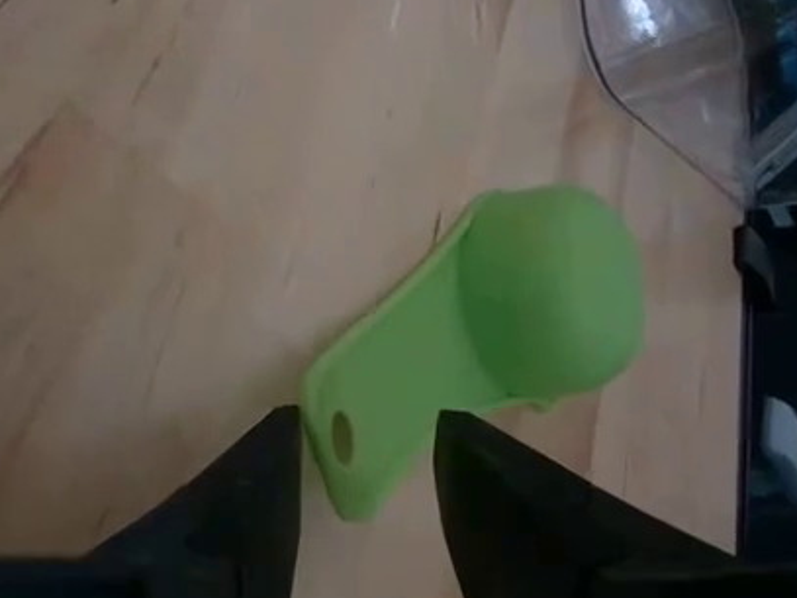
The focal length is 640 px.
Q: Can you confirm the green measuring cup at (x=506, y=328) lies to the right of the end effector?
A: Yes
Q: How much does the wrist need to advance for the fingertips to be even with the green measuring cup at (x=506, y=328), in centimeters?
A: About 4.6 centimeters
